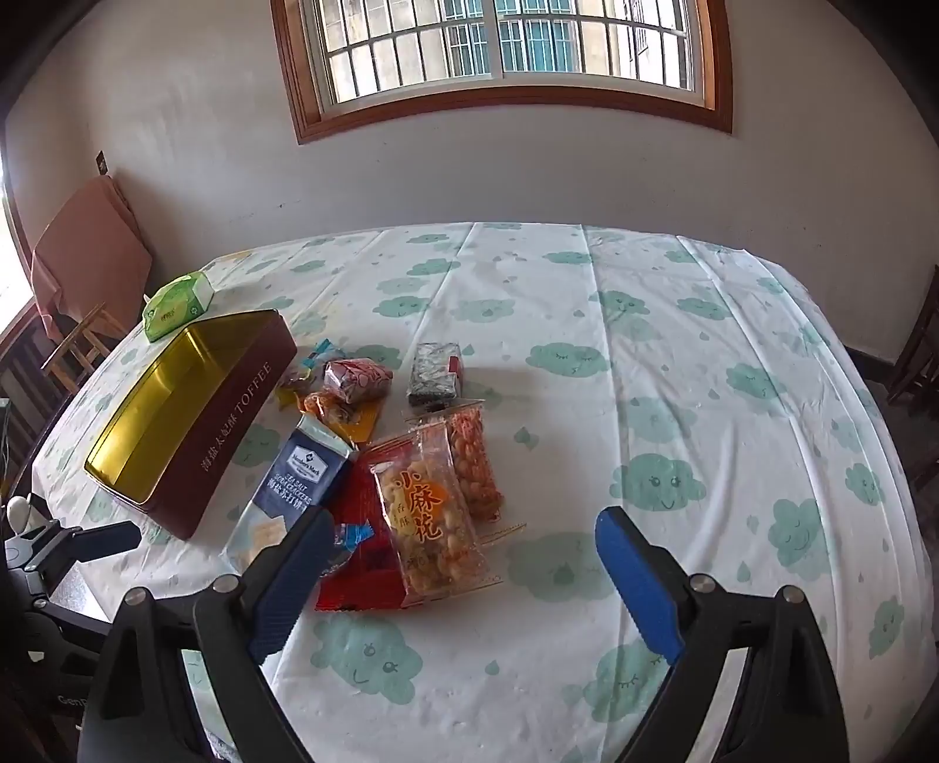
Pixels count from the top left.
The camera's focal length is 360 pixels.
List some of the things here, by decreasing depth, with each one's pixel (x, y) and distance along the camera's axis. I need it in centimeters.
- green tissue pack: [176, 303]; 45.3 cm
- silver wrapped snack: [436, 373]; 26.3 cm
- yellow snack packet: [355, 424]; 25.2 cm
- pink wrapped candy: [353, 381]; 24.9 cm
- blue cracker package: [306, 470]; 20.5 cm
- red snack bag: [372, 578]; 17.6 cm
- blue candy wrapper: [348, 537]; 17.2 cm

